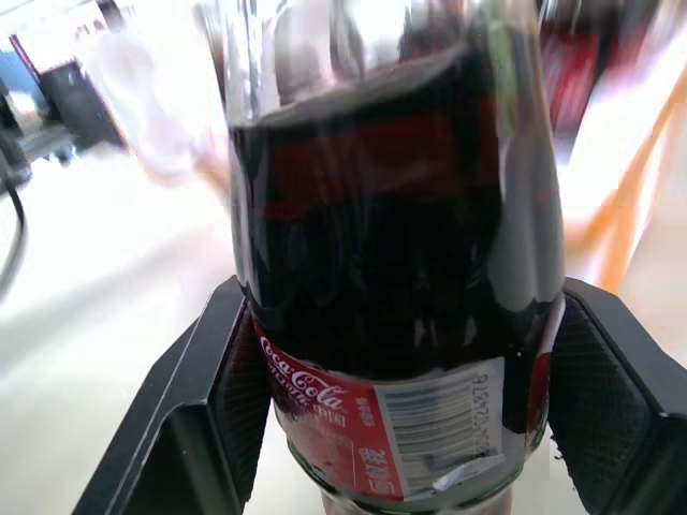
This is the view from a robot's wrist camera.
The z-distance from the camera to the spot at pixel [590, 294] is 7cm.
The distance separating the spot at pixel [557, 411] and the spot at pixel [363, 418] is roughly 3cm.
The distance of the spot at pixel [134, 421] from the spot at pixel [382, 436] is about 4cm.
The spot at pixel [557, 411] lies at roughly 7cm from the camera.
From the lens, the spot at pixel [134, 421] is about 6cm away.
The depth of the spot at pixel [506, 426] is 7cm.
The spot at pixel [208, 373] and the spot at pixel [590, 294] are 7cm apart.
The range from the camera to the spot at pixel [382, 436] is 6cm.
